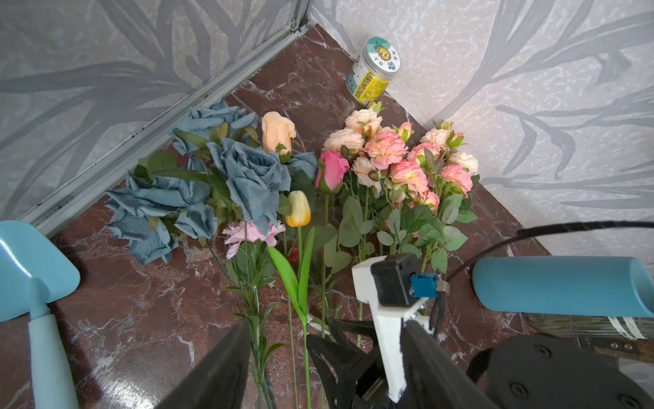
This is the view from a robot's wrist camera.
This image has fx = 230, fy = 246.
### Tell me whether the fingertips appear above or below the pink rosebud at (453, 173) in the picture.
below

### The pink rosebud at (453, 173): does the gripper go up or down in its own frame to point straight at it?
down

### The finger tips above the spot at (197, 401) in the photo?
yes

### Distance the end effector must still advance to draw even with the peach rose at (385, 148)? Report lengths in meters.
approx. 0.300 meters

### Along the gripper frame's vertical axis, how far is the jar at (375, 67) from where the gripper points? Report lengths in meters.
up 0.107 meters

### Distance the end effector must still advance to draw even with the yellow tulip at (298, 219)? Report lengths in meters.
approx. 0.192 meters

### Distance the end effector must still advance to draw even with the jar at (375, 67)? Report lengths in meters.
approx. 0.424 meters

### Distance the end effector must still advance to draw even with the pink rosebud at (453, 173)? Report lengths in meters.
approx. 0.350 meters

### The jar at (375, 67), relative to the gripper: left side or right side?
right

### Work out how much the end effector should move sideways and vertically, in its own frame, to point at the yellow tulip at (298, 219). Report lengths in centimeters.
left 3.5 centimeters, down 6.2 centimeters

